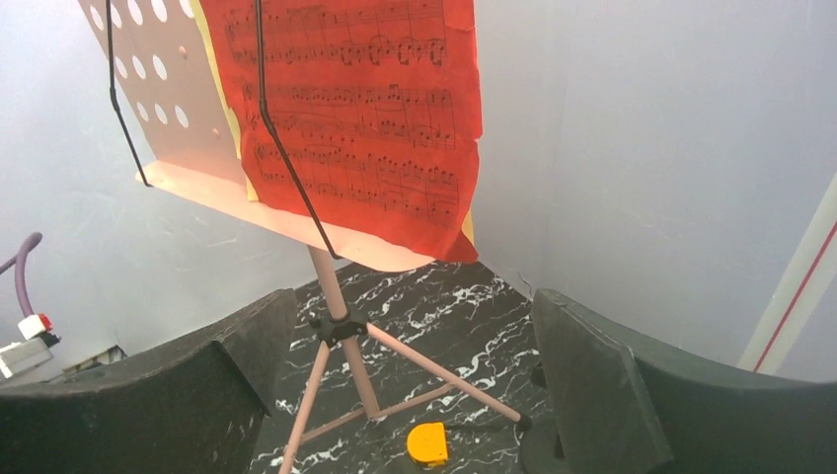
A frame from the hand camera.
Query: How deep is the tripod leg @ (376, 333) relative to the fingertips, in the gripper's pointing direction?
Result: 0.166 m
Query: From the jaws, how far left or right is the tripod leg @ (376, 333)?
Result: 0.047 m to the left
